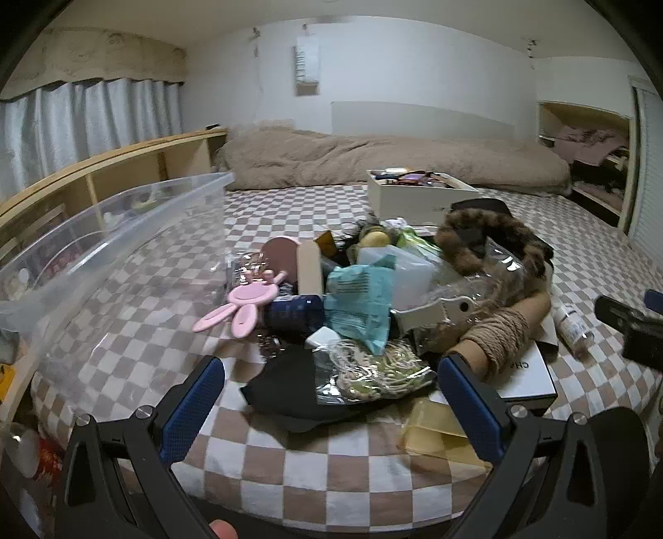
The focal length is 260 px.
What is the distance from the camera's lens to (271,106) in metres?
1.098

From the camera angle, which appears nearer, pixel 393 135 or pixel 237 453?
pixel 237 453

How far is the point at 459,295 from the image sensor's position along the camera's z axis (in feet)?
0.775

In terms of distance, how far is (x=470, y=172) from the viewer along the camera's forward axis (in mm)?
931

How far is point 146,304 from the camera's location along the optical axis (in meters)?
0.209

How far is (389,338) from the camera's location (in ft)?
0.864

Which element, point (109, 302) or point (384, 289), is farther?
point (384, 289)

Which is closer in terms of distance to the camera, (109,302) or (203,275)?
(109,302)

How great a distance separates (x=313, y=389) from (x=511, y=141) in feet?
5.509

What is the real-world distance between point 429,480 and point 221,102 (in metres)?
1.644

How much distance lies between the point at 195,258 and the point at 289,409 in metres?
0.219

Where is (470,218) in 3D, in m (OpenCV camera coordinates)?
(0.200, -0.093, 0.311)

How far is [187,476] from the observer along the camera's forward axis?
6.49 inches

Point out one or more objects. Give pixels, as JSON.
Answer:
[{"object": "clear container", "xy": [124, 232]}]

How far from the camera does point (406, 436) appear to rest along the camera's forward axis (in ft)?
0.660

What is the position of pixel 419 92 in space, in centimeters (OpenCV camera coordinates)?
(48.3, -103.1, 101.5)

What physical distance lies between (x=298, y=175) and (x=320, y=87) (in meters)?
0.564

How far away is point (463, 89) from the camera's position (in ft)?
3.150
